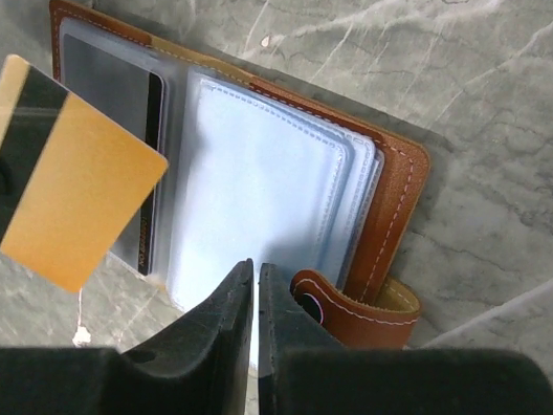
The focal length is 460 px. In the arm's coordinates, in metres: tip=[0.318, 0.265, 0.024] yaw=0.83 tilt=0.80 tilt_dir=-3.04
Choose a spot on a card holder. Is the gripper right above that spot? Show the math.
Card holder: pixel (371, 310)
Going straight down, the gripper lands at: (278, 258)
Gap right in the image ≈ 0.043 m
Gap up in the image ≈ 0.006 m (measured parallel to the ground, though from here the point appears below the landing spot)
Image right, in the arm's axes = (cos(yaw), sin(yaw)) = (cos(0.83), sin(0.83)) = (0.675, 0.738)
Image up, in the arm's axes = (-sin(yaw), cos(yaw)) = (-0.738, 0.675)
Move = gap right * image right + gap up * image up = 0.043 * (0.675, 0.738) + 0.006 * (-0.738, 0.675) = (0.025, 0.036) m
Goal = tip + move = (0.318, 0.265) + (0.025, 0.036) = (0.343, 0.301) m
Length of the move = sqrt(0.025^2 + 0.036^2) = 0.044 m
Lined up (within 0.02 m)? 0.044 >= 0.02, so no
